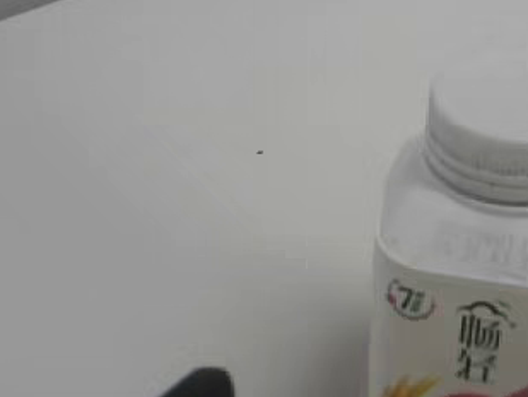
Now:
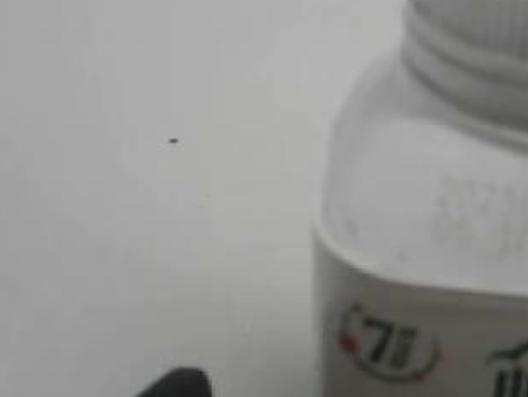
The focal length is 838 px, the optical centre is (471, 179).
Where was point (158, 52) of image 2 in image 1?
[245, 80]
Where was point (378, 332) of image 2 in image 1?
[405, 294]
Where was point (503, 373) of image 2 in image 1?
[464, 317]
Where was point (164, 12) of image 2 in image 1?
[248, 46]
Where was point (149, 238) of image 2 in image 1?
[246, 226]
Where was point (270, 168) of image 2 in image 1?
[330, 178]
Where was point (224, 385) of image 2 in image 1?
[301, 328]
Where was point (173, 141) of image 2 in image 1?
[259, 153]
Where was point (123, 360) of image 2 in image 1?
[234, 308]
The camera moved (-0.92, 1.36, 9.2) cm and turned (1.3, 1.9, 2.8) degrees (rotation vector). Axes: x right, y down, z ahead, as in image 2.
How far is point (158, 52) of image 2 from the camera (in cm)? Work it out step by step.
Match in image 1: (245, 80)
Lens distortion: small
Without the rotation = (245, 80) rotated by (-1.3, -1.9, -2.8) degrees = (211, 110)
Disparity in y = 110 - 52 = 58 px
Pixels from centre = 110 - 179 = -69 px
Depth = (focal length * move down - pixels from centre * move ahead) / disparity = (838 * 1.36 - (-69) * 9.2) / 58 = (1139.68 - (-634.8)) / 58 = 1774.48 / 58 = 30.6 cm
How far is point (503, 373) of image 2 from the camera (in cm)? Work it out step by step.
Match in image 1: (464, 317)
Lens distortion: small
Without the rotation = (464, 317) rotated by (-1.3, -1.9, -2.8) degrees = (443, 338)
Disparity in x = 443 - 503 = -60 px
Pixels from centre = 443 - 471 = -28 px
Depth = (focal length * move right - pixels from centre * move ahead) / disparity = (838 * (-0.92) - (-28) * 9.2) / (-60) = (-770.96 - (-257.6)) / (-60) = -513.36 / (-60) = 8.6 cm
